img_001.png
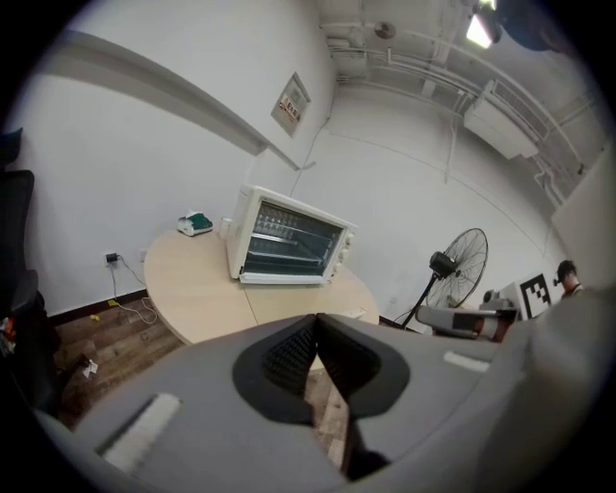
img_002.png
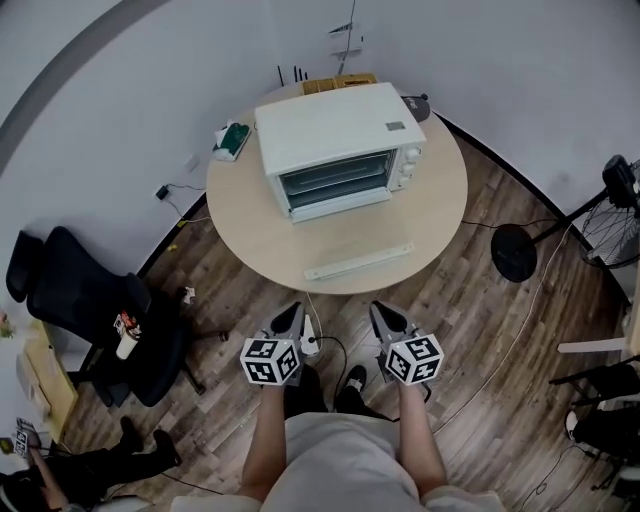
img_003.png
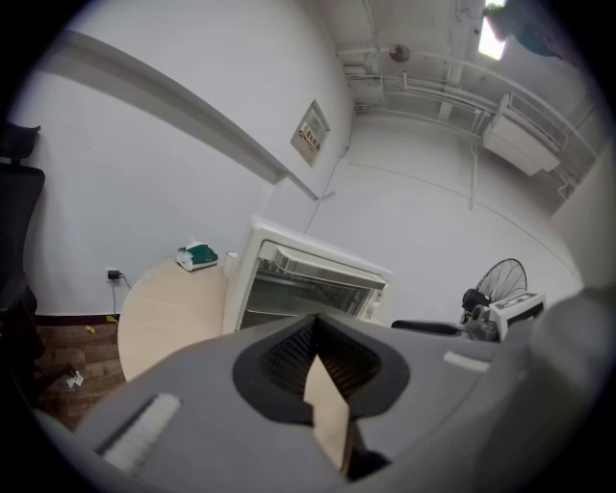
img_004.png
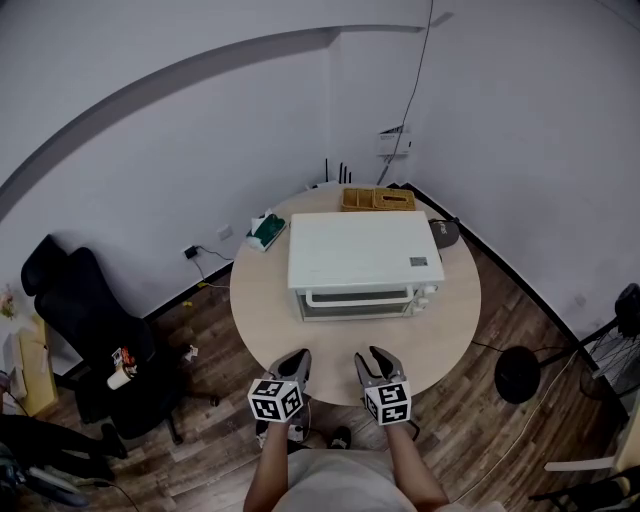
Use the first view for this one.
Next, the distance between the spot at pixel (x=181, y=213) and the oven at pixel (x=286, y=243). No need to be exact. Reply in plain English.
In the real scene, the spot at pixel (x=181, y=213) and the oven at pixel (x=286, y=243) are separated by 84 cm, point to point.
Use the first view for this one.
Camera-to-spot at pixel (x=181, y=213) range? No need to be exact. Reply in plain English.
Along the camera's viewing axis, the spot at pixel (x=181, y=213) is 81 cm out.
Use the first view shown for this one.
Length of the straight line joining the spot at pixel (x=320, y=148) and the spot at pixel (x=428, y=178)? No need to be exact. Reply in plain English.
The straight-line distance between the spot at pixel (x=320, y=148) and the spot at pixel (x=428, y=178) is 145 cm.
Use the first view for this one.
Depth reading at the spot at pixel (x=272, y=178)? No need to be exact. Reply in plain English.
The camera is separated from the spot at pixel (x=272, y=178) by 146 cm.
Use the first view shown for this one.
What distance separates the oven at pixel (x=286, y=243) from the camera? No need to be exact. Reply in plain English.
By my estimate, the oven at pixel (x=286, y=243) is 68 cm from the camera.
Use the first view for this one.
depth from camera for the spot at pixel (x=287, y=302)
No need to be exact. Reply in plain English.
The spot at pixel (x=287, y=302) lies at roughly 40 cm from the camera.
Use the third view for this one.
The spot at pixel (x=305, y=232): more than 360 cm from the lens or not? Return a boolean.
false
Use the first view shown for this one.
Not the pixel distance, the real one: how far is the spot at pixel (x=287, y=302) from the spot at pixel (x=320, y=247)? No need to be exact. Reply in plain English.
In the real scene, the spot at pixel (x=287, y=302) and the spot at pixel (x=320, y=247) are separated by 28 cm, point to point.
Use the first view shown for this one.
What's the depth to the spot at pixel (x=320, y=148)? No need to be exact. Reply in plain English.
By my estimate, the spot at pixel (x=320, y=148) is 172 cm from the camera.
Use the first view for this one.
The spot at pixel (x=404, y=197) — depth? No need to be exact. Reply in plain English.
The spot at pixel (x=404, y=197) appears at a camera distance of 151 cm.
